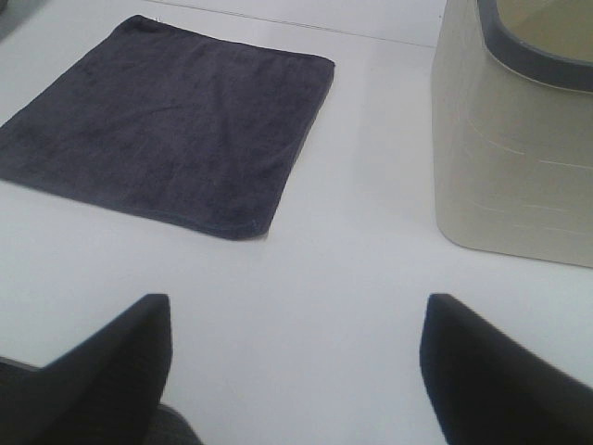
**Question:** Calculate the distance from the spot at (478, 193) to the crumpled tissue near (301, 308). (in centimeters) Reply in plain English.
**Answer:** I don't see a crumpled tissue.

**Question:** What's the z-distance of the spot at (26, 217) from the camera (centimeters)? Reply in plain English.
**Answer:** Estimated at 45.2 cm.

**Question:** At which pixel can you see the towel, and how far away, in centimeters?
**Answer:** (166, 125), 54.3 cm

